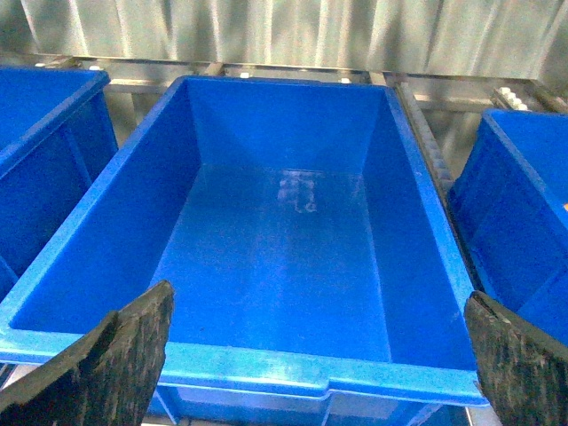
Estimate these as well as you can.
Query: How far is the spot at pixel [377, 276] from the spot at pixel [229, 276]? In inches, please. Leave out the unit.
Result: 8.2
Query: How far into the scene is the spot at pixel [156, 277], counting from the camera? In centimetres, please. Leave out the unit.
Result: 48.3
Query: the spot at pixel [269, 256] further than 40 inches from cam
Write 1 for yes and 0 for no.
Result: 0
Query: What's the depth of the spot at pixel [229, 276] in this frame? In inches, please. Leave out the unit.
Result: 19.5
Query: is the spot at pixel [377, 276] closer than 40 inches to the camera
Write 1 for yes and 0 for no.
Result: 1
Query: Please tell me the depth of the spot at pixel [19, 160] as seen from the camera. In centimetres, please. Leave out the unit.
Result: 38.3
